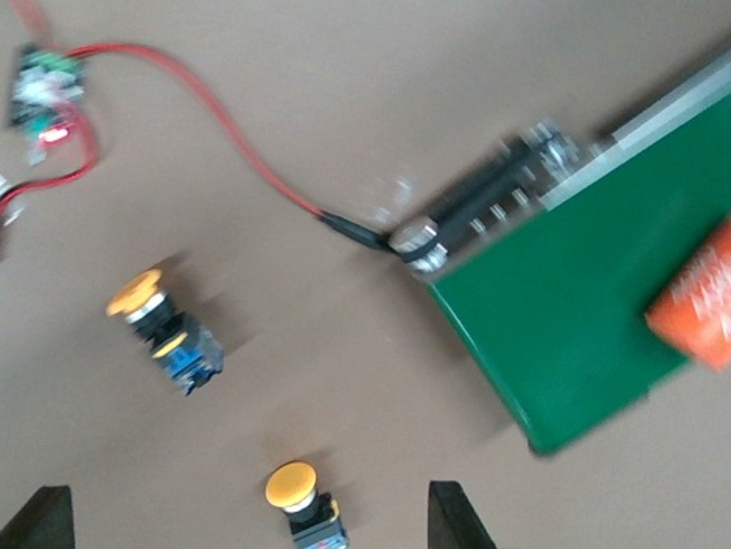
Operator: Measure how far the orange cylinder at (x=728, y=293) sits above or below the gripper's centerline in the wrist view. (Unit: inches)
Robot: 1.3 inches up
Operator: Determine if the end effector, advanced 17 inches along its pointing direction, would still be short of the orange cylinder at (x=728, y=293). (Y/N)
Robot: N
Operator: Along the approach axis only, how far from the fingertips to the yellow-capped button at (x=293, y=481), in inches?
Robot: 10.2 inches
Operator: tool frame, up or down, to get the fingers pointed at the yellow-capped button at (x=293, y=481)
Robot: down
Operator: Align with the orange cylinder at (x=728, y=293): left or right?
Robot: right
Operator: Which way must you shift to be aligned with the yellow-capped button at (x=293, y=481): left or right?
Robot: right
